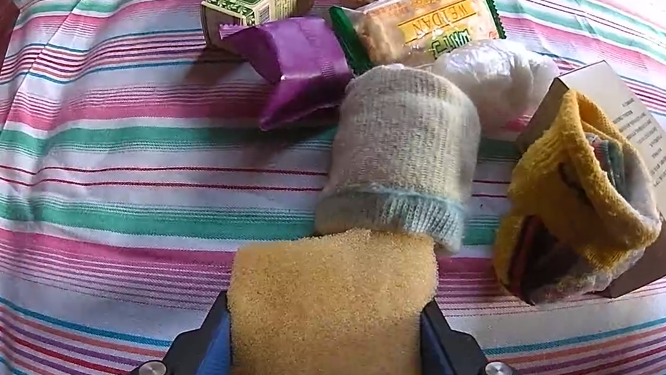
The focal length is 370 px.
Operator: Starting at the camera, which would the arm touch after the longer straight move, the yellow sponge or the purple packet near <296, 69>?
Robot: the purple packet
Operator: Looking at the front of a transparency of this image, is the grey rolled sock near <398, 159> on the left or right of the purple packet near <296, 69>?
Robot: right
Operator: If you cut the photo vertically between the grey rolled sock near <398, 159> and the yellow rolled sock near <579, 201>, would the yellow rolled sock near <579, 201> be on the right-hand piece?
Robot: yes
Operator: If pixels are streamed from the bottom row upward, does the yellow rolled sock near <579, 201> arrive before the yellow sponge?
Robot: no
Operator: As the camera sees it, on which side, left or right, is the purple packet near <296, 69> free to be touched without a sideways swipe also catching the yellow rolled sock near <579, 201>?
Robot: left
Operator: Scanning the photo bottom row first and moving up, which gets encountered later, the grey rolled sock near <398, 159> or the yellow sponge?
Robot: the grey rolled sock
